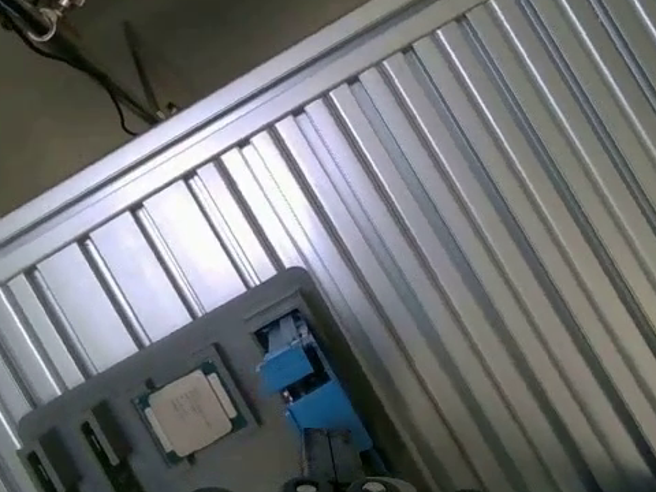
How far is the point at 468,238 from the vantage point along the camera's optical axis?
0.345 m

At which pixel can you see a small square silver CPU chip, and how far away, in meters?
[192,412], 0.310 meters

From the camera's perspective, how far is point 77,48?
44.1 centimetres

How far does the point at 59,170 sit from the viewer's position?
113.9 centimetres

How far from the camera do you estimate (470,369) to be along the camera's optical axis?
0.345 meters

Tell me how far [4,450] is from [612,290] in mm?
397

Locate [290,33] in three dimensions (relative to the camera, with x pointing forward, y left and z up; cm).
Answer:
(116.2, 8.3, 46.4)

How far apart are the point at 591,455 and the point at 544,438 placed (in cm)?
3.1

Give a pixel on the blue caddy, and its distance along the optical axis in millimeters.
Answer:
(294,369), 175 millimeters

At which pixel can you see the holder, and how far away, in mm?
(108, 412), 315 mm

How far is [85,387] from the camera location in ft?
1.051

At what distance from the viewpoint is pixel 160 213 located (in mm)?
333

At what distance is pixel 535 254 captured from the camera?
1.147ft

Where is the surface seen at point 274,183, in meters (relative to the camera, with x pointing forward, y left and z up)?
(0.339, 0.034, 0.039)

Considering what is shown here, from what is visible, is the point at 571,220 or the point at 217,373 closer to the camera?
the point at 217,373

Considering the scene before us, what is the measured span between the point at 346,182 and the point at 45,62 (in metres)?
1.092

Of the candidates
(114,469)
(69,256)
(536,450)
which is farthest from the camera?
(536,450)

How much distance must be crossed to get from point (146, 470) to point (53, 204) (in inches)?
6.90

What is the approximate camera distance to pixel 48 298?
1.079 feet
